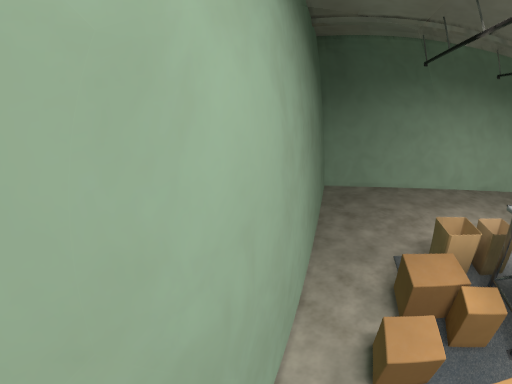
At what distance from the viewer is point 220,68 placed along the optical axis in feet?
1.496

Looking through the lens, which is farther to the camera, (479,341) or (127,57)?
(479,341)

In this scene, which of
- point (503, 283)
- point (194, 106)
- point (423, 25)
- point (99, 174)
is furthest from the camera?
point (423, 25)

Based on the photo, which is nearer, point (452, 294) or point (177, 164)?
point (177, 164)

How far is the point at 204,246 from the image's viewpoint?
42.8 cm

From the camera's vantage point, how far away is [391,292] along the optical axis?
1693mm

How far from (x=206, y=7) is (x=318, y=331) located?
1828mm

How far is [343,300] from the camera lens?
5.660 feet

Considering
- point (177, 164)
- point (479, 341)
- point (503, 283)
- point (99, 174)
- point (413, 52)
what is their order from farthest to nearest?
point (413, 52) → point (503, 283) → point (479, 341) → point (177, 164) → point (99, 174)

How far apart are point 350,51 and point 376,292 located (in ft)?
13.273

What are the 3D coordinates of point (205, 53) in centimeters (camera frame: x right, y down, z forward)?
(-9.6, -26.3, 39.5)

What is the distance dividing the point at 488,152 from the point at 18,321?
598.4 cm

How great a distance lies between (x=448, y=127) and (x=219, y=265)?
198.19 inches

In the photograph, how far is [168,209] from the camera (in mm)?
330

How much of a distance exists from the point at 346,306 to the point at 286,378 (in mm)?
781

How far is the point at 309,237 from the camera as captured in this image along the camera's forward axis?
221.8 centimetres

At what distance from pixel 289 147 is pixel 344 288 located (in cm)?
140.5

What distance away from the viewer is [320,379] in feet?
3.559

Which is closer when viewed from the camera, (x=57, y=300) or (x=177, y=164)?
(x=57, y=300)

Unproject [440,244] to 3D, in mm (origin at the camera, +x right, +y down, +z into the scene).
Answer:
(1659, 472, 1668)

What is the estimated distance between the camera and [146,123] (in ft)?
0.912

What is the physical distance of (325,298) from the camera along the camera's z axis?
1783mm

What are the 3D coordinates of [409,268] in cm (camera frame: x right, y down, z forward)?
(112.8, 56.2, 144.6)
